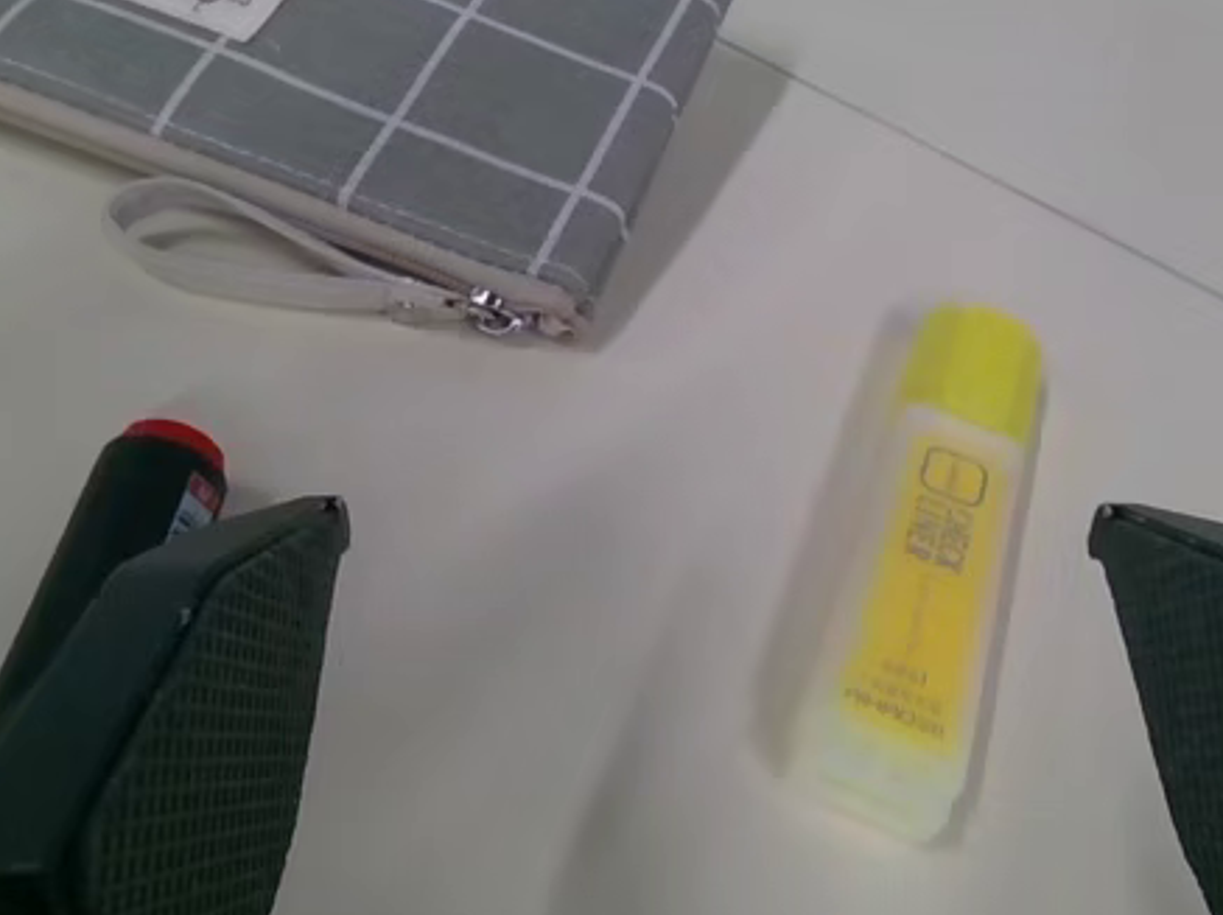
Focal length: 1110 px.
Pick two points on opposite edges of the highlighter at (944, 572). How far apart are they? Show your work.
Real span ≈ 2.6 cm
Edge pixels: (855, 545), (1004, 591)
Apparent span = √((1004 - 855)² + (591 - 545)²) = 156 px
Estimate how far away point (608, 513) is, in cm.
19.2
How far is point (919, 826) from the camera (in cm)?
16.2
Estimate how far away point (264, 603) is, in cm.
8.0
